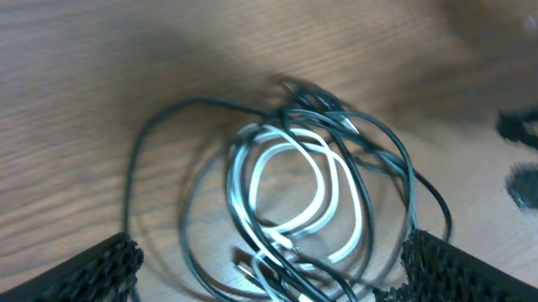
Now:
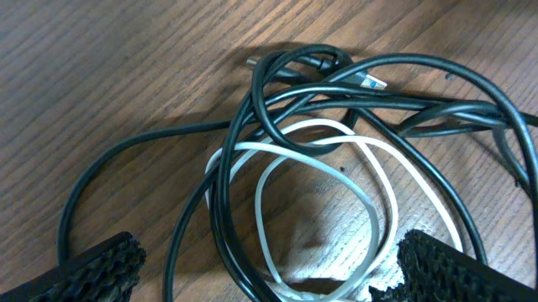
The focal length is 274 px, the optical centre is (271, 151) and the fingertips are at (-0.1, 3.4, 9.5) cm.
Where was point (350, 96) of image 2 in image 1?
[333, 126]
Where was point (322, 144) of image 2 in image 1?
[309, 146]
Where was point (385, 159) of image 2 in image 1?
[339, 172]
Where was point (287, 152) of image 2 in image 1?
[290, 140]
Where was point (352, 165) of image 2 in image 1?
[320, 167]
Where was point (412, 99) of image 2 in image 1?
[365, 141]
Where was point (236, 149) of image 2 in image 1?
[265, 128]
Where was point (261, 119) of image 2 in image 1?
[283, 117]
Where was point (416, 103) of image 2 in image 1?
[366, 144]
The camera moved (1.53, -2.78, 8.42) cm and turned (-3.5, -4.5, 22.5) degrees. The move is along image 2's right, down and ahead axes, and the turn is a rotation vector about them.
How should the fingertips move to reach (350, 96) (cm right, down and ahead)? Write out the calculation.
Match in image 1: (333, 126)
Lens distortion: small
Corrected for the turn = (333, 126) rotated by (3.5, 4.5, -22.5) degrees = (338, 82)
Disparity in y = 82 - 96 = -14 px
Pixels from centre = 82 - 151 = -69 px
Depth = (focal length * move down - pixels from centre * move ahead) / disparity = (274 * (-2.78) - (-69) * 8.42) / (-14) = (-761.72 - (-580.98)) / (-14) = -180.74 / (-14) = 12.9 cm
Right of the camera = (x - centre x) * depth / focal length = (350 - 271) * 12.9 / 274 = 3.7 cm
Down from the camera = (y - centre y) * depth / focal length = (96 - 151) * 12.9 / 274 = -2.6 cm
Offset = (right, down, depth) - fingertips = (3.7, -2.6, 12.9) - (-0.1, 3.4, 9.5) = (3.8, -6.0, 3.4) cm
Would the fingertips close on that exact spot? no
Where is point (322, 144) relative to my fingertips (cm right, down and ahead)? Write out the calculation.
Match in image 1: (309, 146)
Lens distortion: small
Corrected for the turn = (309, 146) rotated by (3.5, 4.5, -22.5) degrees = (323, 111)
Disparity in y = 111 - 144 = -33 px
Pixels from centre = 111 - 151 = -40 px
Depth = (focal length * move down - pixels from centre * move ahead) / disparity = (274 * (-2.78) - (-40) * 8.42) / (-33) = (-761.72 - (-336.8)) / (-33) = -424.92 / (-33) = 12.9 cm
Right of the camera = (x - centre x) * depth / focal length = (322 - 271) * 12.9 / 274 = 2.4 cm
Down from the camera = (y - centre y) * depth / focal length = (144 - 151) * 12.9 / 274 = -0.3 cm
Offset = (right, down, depth) - fingertips = (2.4, -0.3, 12.9) - (-0.1, 3.4, 9.5) = (2.5, -3.7, 3.4) cm
Would the fingertips close on that exact spot? no
